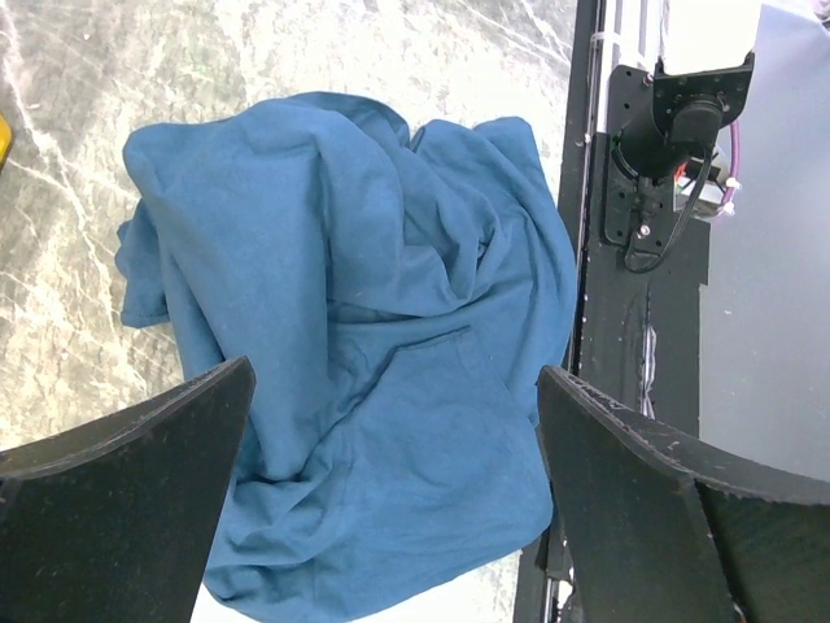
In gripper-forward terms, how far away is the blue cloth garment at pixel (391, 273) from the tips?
~166 mm

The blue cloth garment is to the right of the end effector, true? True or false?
false

